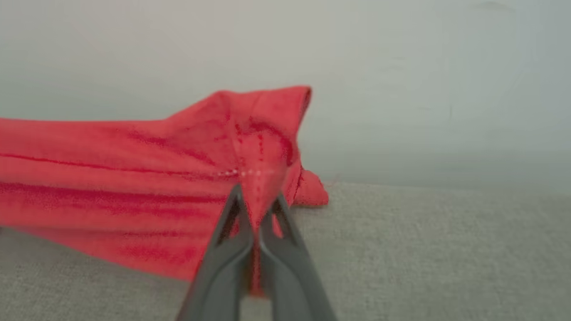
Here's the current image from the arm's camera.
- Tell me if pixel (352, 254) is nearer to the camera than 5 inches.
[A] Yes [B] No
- B
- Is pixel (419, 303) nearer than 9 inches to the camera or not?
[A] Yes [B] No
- A
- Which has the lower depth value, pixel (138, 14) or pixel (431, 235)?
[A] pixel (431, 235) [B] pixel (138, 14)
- A
